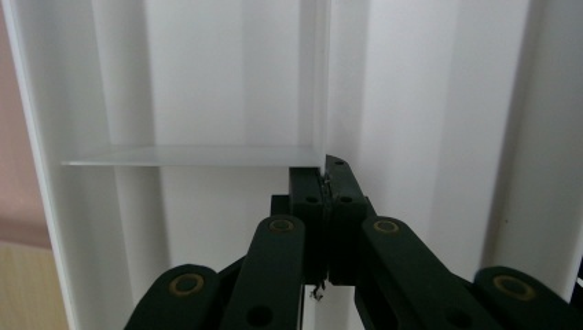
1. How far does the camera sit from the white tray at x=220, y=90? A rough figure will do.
around 17 centimetres
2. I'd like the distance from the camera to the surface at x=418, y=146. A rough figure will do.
around 17 centimetres
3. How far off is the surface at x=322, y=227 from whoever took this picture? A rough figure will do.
around 9 centimetres
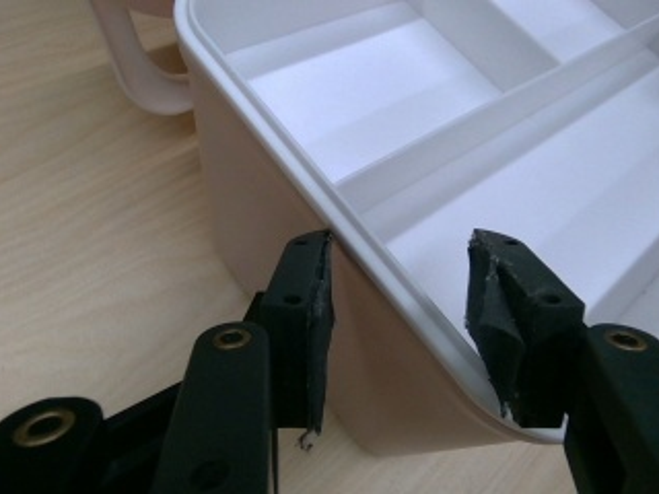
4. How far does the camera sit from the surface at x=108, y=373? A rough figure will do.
around 20 centimetres
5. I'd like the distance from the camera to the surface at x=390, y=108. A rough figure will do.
around 20 centimetres
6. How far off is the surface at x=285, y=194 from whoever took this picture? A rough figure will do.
around 11 centimetres
